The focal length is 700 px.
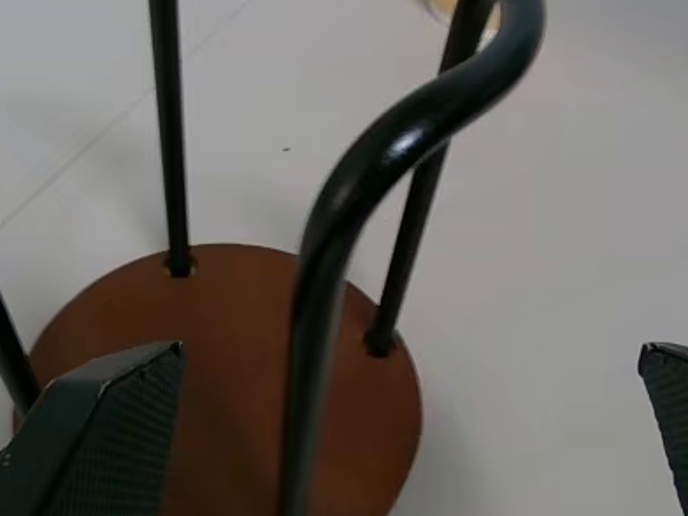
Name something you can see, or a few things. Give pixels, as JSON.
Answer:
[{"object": "holder", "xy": [215, 415]}]

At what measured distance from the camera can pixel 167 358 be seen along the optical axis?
0.093 m

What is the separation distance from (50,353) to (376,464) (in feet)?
0.306

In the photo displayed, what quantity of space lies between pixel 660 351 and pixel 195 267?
0.469ft

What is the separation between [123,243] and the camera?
22.9 centimetres

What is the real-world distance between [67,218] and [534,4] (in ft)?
0.620

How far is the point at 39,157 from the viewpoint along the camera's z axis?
254 mm

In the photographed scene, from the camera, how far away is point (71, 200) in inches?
9.48

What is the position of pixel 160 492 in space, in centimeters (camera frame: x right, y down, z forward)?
(-2.4, 3.1, 8.9)

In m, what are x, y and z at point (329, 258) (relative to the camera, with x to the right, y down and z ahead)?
(-0.002, 0.000, 0.081)

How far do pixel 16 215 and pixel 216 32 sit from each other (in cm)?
13.4

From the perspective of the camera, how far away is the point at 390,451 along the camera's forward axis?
17.1 cm

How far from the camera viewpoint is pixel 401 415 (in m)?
0.178

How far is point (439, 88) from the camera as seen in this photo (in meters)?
0.077

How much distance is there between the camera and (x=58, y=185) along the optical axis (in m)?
0.245
